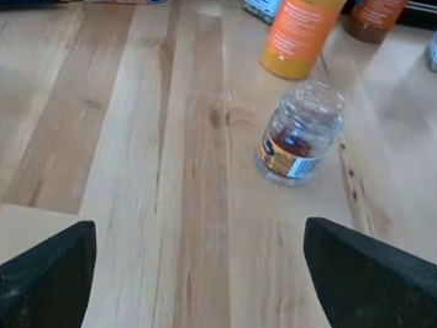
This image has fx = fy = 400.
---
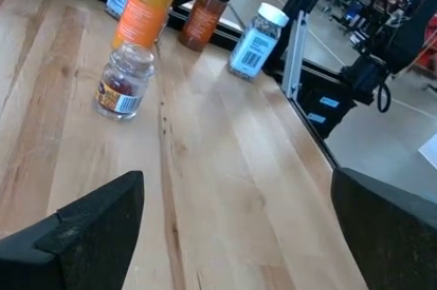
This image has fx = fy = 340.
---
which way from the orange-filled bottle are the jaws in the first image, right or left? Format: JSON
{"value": "left"}
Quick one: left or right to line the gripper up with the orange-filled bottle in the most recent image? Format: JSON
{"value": "left"}
